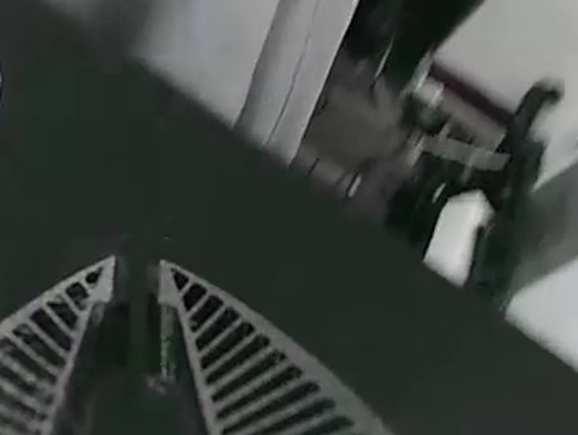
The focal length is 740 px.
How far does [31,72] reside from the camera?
0.44 m

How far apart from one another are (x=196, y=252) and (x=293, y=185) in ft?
0.30

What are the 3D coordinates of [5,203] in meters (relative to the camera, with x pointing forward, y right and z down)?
(0.392, -0.155, -0.007)

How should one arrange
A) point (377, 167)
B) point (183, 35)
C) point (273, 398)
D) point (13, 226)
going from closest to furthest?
point (273, 398) → point (13, 226) → point (183, 35) → point (377, 167)

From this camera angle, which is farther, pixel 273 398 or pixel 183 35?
pixel 183 35

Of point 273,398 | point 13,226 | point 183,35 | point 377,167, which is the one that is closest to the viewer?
point 273,398

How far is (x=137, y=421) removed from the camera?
0.37 m

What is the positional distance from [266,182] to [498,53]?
4.177 feet

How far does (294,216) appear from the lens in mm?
482

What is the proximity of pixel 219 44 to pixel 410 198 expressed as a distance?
0.91m

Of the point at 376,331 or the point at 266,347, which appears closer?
the point at 266,347

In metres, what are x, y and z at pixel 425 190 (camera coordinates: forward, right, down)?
(1.465, 0.258, -0.053)

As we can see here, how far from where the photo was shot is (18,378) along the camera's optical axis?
0.10m

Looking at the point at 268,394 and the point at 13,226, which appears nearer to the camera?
the point at 268,394

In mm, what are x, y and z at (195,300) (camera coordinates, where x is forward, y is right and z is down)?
(123, -16, 14)

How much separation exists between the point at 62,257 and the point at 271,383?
0.32 metres

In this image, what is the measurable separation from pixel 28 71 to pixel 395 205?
3.558 ft

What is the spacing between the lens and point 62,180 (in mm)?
415

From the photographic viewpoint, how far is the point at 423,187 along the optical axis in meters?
1.47

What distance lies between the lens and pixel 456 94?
5.602ft

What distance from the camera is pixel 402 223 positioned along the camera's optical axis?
1426mm

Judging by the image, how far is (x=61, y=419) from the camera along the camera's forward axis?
0.09 metres

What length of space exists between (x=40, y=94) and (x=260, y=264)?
17.1 centimetres
